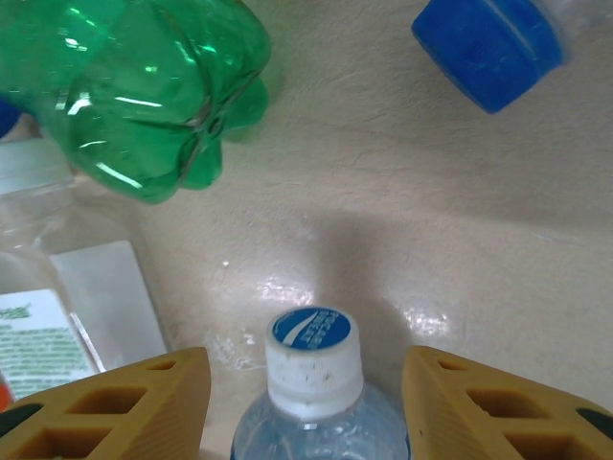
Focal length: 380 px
the yellow-capped green bottle at pixel [137, 83] distance from fingertips (m): 0.078
the blue-capped bottle at pixel [318, 412] lateral position vs fingertips (m): right: 0.003
TCP to the blue cap at pixel [494, 47] along tool axis (m): 0.016
the blue cap at pixel [494, 47] left or right of hand: right
the blue cap at pixel [494, 47] vertical offset from gripper line, tool frame (m): up: 0.071
